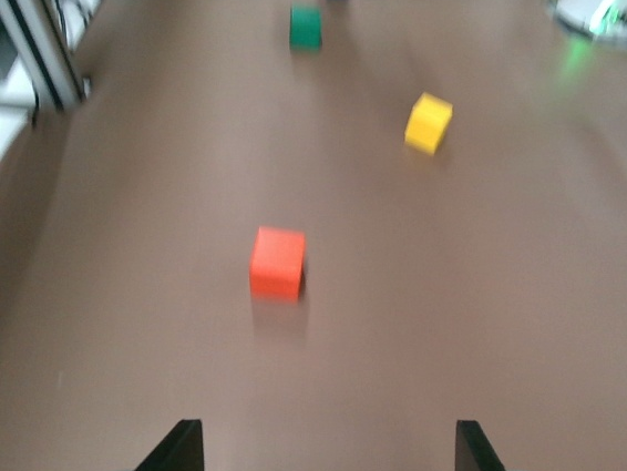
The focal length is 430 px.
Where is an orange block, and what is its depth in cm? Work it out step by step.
Location: (279, 248)
Edges: (272, 297), (281, 229)
Apparent size = sqrt((281 - 272)^2 + (297 - 229)^2) = 69 px
Physical size: about 7.3 cm
Depth = focal length * physical size / apparent size = 430 * 7.3 / 69 = 45.5 cm
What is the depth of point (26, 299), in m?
0.40
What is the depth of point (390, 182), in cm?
58.4
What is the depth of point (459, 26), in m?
0.89
